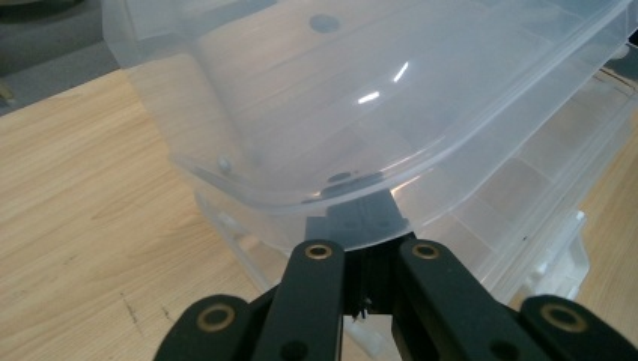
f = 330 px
Is the spot at pixel (88, 122) farther from the camera than the lid near (361, 218), or is it the other way around? Tell me briefly.
Answer: The spot at pixel (88, 122), by depth.
Who's farther from the camera here, the spot at pixel (218, 218) or the spot at pixel (63, 104)? Answer in a sentence.
Answer: The spot at pixel (63, 104) is the farther one.
Q: distance between the lid near (361, 218) and the spot at pixel (530, 214) in centimetres? Round it. Answer in a sentence.
Answer: That's roughly 31 centimetres.
Say which is more distant from the camera: the spot at pixel (510, 345) or the spot at pixel (21, 101). Answer in a sentence.
Answer: The spot at pixel (21, 101) is the farther one.
Do you think the spot at pixel (530, 214) or the spot at pixel (59, 89) is closer to the camera? Tell me briefly.
Answer: Should be the spot at pixel (530, 214).
Let me check the distance from the spot at pixel (88, 122) to the spot at pixel (510, 345). (Unit: centimetres) Round it. Answer in a sentence.
Answer: It's about 43 centimetres.
